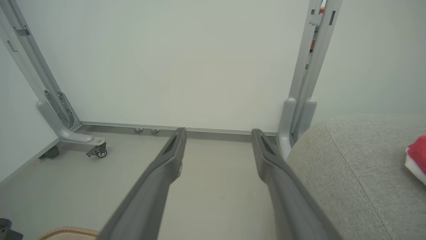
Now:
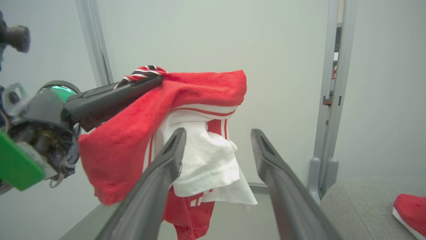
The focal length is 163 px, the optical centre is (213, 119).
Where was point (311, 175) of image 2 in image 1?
[283, 116]
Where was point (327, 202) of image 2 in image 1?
[302, 148]
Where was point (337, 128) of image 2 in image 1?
[322, 59]
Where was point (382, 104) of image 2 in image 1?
[383, 25]
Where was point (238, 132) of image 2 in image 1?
[198, 66]
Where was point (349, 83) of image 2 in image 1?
out of view
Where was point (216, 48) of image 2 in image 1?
out of view
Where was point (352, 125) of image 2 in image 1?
[341, 54]
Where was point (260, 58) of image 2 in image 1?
out of view
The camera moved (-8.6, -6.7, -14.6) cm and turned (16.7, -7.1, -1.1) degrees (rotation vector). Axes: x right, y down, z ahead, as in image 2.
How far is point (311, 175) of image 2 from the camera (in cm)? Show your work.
Same point in image 1: (283, 116)
Lens distortion: small
Without the rotation = (283, 116) rotated by (-16.7, 7.1, 1.1) degrees = (312, 168)
Parallax in y = 168 − 175 = -7 px, too small to triangulate
Depth by eye ≈ 66.7 cm
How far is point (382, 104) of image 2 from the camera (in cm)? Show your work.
Same point in image 1: (383, 25)
Lens distortion: too large to triangulate
Depth by eye ≈ 53.4 cm
